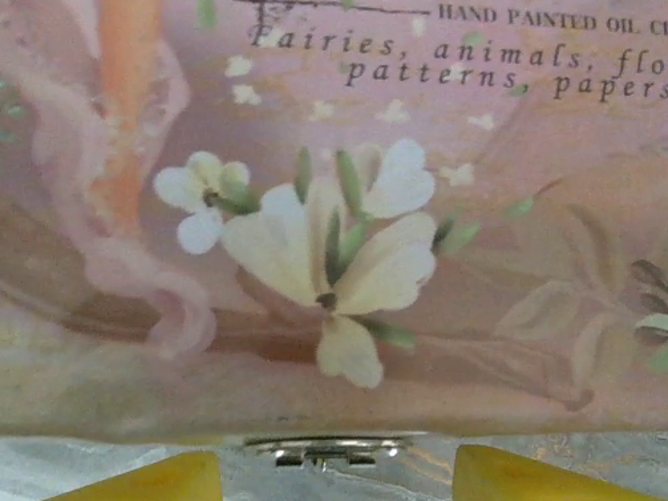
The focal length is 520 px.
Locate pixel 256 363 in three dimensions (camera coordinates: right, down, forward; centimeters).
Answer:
(-1.0, 1.4, 6.4)

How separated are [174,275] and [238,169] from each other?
1.5cm

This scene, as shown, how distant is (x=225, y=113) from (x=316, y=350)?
0.03m

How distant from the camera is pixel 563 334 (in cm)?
6.8

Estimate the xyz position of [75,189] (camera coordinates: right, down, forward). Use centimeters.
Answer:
(-3.2, -0.7, 6.4)

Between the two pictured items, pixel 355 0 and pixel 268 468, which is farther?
pixel 268 468

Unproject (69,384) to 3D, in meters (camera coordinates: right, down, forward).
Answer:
(-0.032, 0.016, 0.062)

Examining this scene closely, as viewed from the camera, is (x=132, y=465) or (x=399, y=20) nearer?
(x=399, y=20)

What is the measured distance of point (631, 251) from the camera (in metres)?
0.07

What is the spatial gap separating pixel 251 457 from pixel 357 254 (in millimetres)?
95

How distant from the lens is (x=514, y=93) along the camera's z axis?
71 millimetres

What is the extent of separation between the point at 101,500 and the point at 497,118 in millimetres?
76

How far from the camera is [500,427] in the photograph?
6.7cm

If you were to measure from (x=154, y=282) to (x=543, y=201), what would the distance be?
0.05 m

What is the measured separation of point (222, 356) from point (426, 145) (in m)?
0.04

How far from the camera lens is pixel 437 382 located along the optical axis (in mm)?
66

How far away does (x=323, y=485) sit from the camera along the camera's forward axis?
13.9 centimetres

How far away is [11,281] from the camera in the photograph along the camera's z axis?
0.06 meters

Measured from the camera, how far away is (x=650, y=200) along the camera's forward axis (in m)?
0.07

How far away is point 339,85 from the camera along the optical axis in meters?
0.07
